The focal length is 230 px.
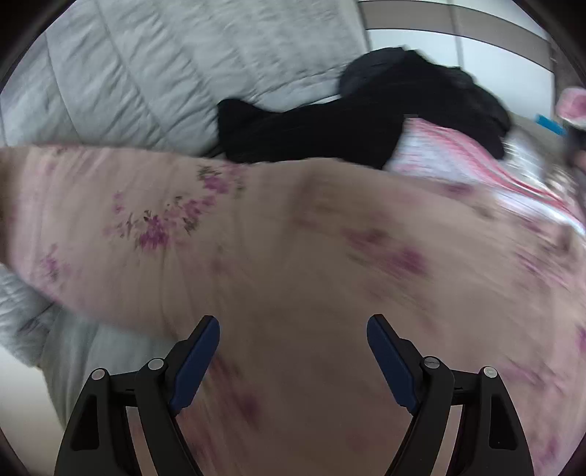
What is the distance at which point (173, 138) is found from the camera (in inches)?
12.89

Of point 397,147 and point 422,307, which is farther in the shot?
point 397,147

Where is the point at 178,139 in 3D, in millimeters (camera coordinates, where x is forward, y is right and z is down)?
(337, -209, -204)

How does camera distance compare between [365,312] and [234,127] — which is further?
[234,127]

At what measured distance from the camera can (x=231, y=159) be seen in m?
0.310

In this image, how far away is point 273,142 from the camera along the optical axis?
0.917 feet

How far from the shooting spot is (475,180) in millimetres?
210

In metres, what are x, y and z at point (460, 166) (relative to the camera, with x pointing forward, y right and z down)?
(0.215, 0.213, -0.110)

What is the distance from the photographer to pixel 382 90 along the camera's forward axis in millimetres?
339

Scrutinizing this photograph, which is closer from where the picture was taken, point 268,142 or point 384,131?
point 384,131

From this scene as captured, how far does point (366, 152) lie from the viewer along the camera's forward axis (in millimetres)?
238

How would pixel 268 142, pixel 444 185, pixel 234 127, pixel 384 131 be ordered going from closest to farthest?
pixel 444 185 → pixel 384 131 → pixel 268 142 → pixel 234 127

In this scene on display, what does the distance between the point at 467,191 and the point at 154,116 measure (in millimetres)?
472

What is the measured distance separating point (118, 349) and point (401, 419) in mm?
252

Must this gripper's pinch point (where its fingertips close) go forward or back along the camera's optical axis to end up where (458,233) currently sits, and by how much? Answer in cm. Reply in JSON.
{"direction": "forward", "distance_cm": 2.5}

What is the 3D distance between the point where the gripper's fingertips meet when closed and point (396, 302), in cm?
6.9

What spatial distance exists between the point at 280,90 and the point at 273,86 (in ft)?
0.089

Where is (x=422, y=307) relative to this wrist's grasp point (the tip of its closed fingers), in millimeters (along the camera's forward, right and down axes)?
(5, 87, 1)

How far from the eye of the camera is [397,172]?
22.7 cm

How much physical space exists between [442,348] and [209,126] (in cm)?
48.3

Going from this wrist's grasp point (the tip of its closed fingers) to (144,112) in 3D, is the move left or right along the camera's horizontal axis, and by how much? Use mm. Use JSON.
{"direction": "left", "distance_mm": 257}

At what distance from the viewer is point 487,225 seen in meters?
0.149

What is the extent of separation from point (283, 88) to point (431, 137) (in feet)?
1.481

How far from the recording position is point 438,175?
0.719 ft

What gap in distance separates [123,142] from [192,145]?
0.448ft

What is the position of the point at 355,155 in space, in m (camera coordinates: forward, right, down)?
(0.239, 0.072, -0.113)

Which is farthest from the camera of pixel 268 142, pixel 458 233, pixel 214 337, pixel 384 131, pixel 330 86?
pixel 330 86
